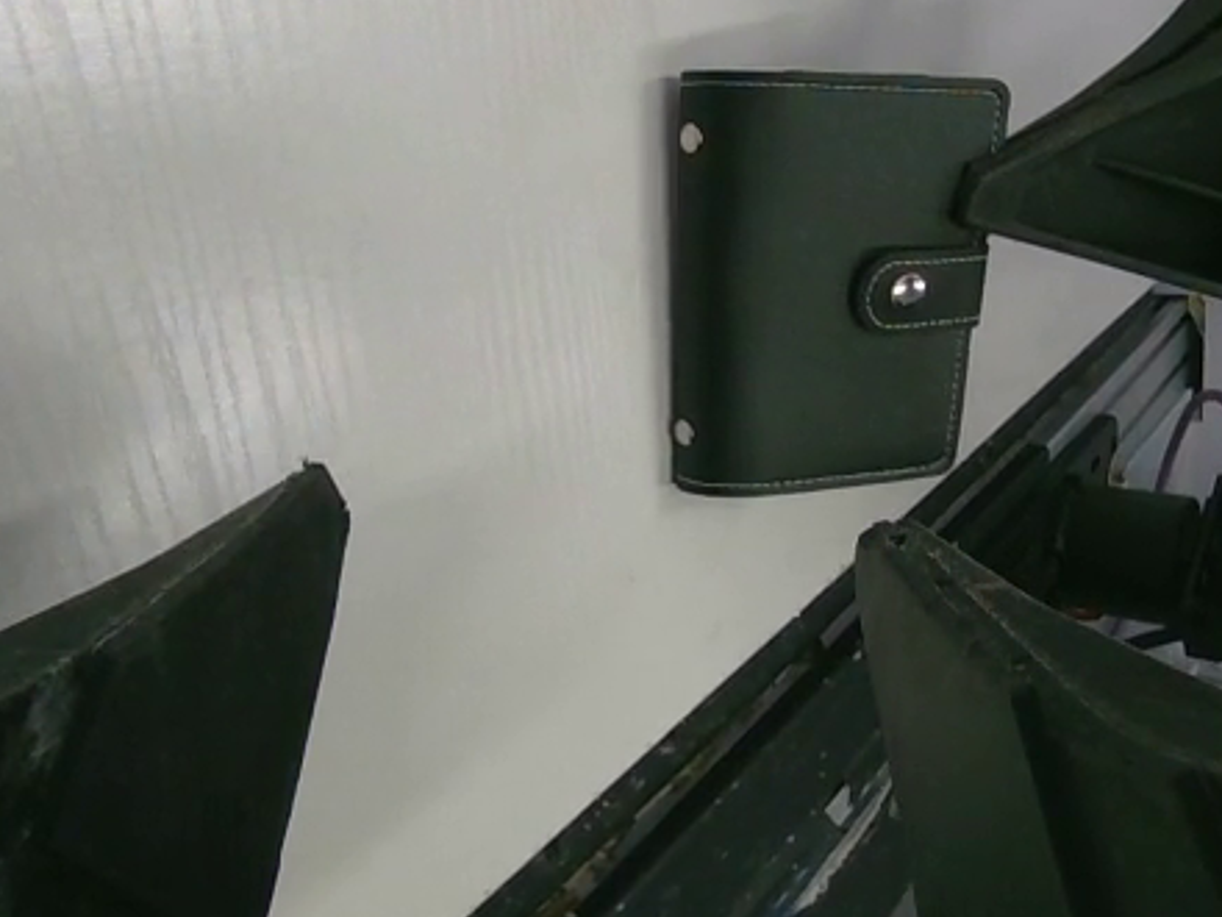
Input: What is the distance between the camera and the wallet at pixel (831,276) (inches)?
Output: 10.5in.
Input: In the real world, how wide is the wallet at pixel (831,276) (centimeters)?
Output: 8.2cm.
